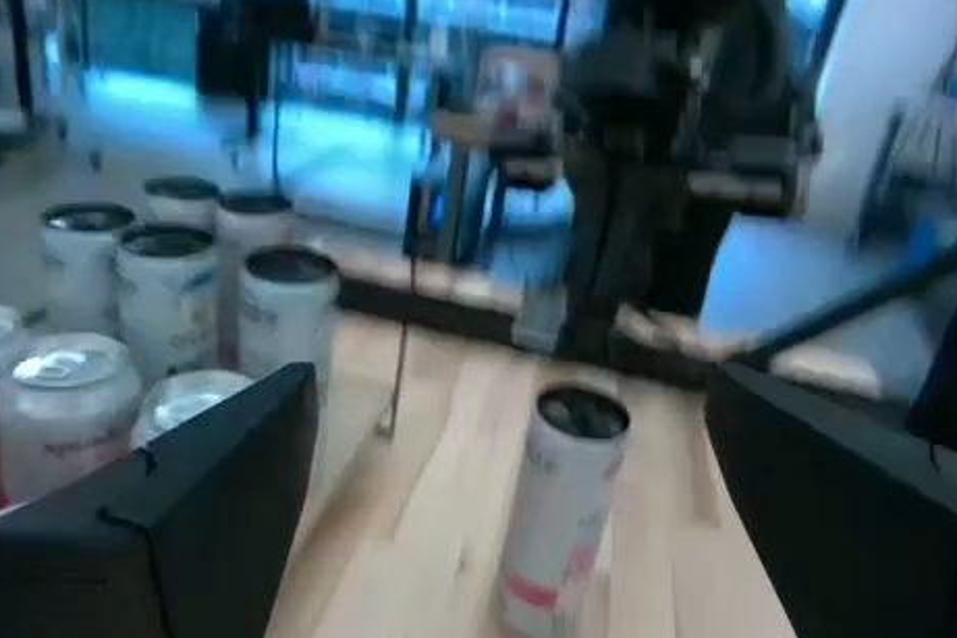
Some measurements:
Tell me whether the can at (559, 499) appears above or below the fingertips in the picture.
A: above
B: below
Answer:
B
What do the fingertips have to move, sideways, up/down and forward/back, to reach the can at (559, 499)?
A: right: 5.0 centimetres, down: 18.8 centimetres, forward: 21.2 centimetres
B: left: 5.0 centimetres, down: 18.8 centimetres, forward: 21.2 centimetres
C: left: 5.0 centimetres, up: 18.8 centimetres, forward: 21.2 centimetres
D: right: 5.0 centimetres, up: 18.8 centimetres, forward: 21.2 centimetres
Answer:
A
